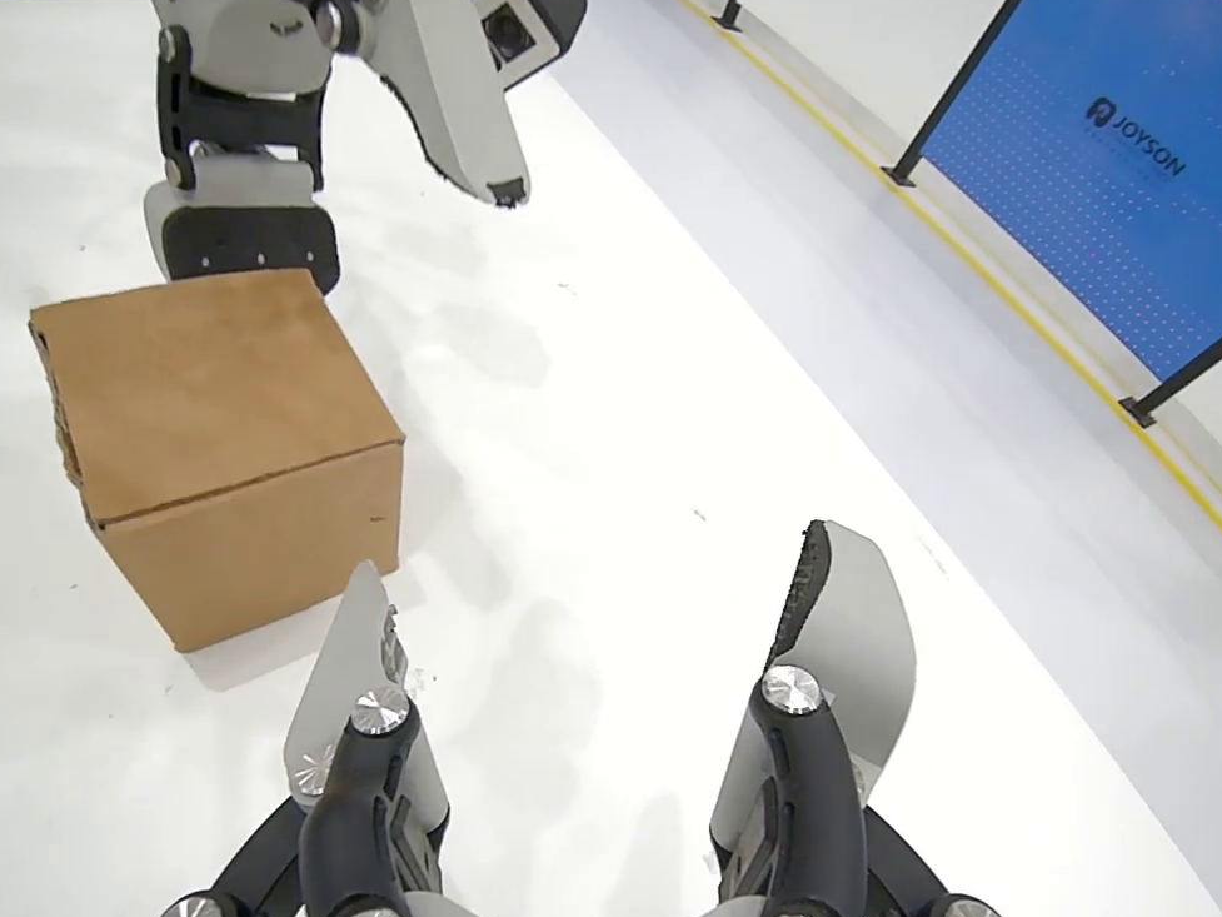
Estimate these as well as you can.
What would the carton at <225, 430> measure tip to tip (millimetres)?
Answer:
109
